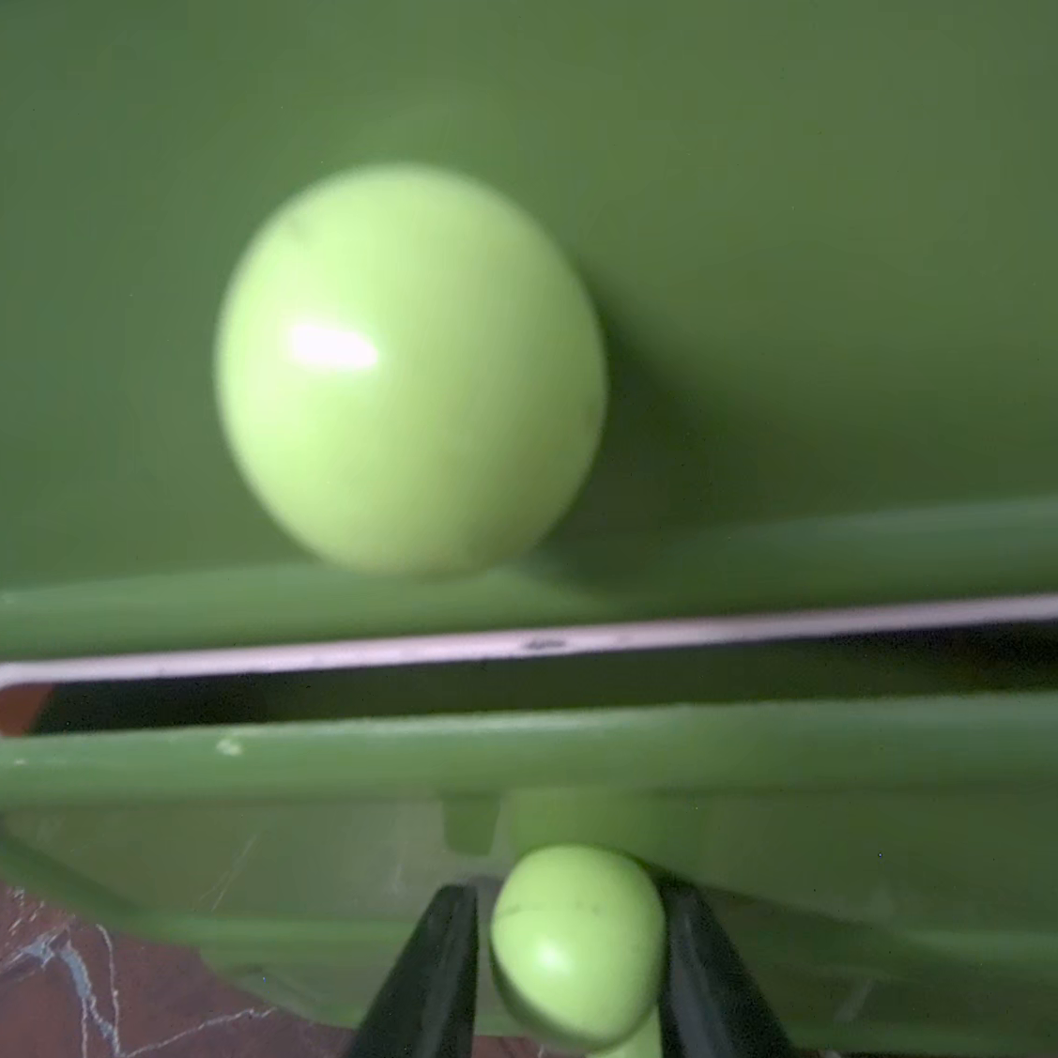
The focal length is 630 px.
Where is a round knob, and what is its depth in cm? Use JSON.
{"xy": [580, 917], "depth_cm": 7.9}
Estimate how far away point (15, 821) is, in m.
0.090
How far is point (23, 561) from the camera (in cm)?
6.6
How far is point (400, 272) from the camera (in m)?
0.041
